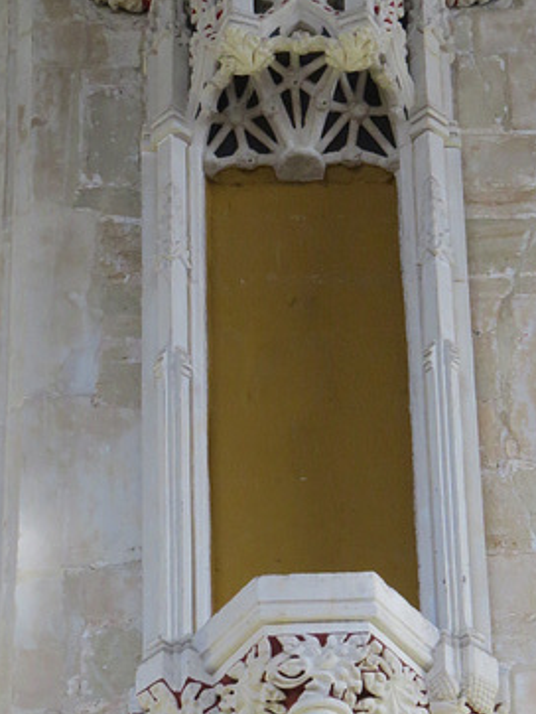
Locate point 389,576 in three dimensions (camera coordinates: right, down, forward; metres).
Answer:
(0.36, 0.66, 10.11)

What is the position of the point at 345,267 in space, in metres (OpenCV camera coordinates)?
(0.25, -0.29, 10.70)

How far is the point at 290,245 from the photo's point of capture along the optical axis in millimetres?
10764

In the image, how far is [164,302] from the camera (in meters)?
10.4

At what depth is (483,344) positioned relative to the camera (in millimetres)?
10563

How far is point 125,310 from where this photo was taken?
35.0 ft

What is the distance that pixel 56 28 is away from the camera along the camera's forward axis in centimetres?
1129

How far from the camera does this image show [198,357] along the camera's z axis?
1039 centimetres

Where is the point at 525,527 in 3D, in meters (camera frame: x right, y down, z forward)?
(0.78, 0.52, 10.20)

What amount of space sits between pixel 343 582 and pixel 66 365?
1520mm

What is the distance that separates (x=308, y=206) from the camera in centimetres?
1083

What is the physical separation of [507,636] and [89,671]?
1245 mm

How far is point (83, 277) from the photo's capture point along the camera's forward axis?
10741 millimetres

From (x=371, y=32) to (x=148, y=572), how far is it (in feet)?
6.27

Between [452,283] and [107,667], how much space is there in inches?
65.0

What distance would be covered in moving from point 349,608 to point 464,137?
7.09 ft

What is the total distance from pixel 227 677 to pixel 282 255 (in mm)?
1710

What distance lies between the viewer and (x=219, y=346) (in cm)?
1053
